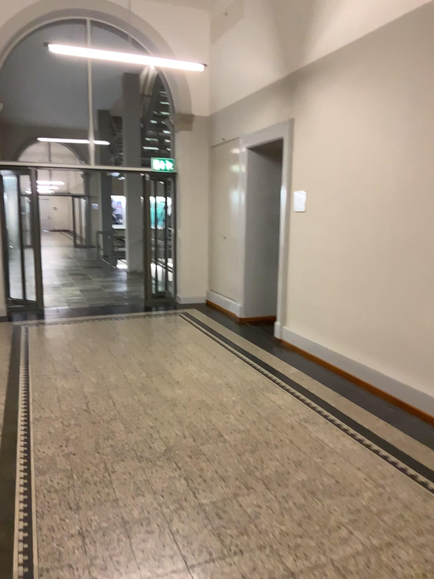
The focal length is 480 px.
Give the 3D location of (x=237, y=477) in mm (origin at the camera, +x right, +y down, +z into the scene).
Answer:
(123, 1126, 2791)

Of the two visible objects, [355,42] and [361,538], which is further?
[355,42]

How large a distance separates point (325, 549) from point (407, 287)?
218 centimetres

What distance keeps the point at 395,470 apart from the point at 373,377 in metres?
1.33

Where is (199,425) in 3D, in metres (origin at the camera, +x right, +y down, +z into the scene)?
(-0.12, 1.02, 3.47)

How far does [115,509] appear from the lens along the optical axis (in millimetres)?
2473

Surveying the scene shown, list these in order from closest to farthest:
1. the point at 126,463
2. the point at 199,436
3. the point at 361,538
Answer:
the point at 361,538, the point at 126,463, the point at 199,436

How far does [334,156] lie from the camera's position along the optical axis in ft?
15.0

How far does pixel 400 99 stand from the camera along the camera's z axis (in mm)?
3744

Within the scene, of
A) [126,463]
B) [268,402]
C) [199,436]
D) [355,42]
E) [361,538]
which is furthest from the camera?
[355,42]

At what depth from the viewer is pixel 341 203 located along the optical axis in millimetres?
4504

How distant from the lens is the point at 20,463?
2.89m

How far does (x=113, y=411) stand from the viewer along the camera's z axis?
3674mm

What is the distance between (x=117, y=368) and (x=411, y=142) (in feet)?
10.6

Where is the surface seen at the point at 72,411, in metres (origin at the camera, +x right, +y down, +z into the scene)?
(-1.09, 0.98, 3.66)

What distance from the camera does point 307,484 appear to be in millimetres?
2727

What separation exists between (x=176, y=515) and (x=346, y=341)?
8.59ft

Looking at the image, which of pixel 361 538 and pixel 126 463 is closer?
pixel 361 538

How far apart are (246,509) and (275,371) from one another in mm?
2237

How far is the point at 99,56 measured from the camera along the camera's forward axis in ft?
14.6

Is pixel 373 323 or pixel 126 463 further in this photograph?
pixel 373 323

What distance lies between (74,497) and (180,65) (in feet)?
13.3

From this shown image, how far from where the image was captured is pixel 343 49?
4.38 meters
